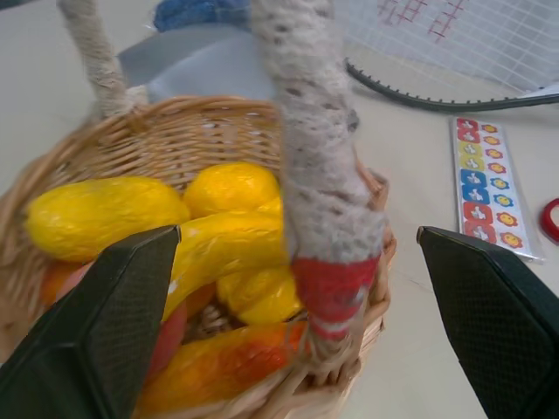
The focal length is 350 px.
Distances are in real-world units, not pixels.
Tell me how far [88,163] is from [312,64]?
0.629 ft

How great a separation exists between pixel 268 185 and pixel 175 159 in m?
0.08

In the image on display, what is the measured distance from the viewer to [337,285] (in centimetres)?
8.2

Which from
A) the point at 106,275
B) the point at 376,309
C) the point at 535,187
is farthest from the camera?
the point at 535,187

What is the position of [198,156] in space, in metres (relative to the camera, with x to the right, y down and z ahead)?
(-0.059, -0.041, 0.268)

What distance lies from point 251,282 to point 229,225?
0.04 metres

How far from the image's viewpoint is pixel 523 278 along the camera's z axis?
0.07m

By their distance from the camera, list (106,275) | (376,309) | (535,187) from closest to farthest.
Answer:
(106,275)
(376,309)
(535,187)

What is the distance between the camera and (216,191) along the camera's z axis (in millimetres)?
223

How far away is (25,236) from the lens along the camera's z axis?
0.18 metres

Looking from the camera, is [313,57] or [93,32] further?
[93,32]

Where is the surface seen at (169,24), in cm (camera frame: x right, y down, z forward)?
(-14.0, -24.7, 45.6)

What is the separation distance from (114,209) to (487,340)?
0.575 feet

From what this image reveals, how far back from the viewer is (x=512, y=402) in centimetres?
6.2

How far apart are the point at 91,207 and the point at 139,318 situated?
0.13 metres

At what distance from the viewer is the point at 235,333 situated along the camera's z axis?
0.17 meters

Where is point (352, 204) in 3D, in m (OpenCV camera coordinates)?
(0.017, -0.001, 0.076)

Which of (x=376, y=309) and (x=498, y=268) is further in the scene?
(x=376, y=309)

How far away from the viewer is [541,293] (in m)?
0.06

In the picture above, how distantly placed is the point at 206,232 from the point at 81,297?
11.3 cm

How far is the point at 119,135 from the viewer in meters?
0.23

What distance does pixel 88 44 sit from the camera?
18.3 centimetres

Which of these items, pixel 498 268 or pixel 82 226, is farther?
pixel 82 226
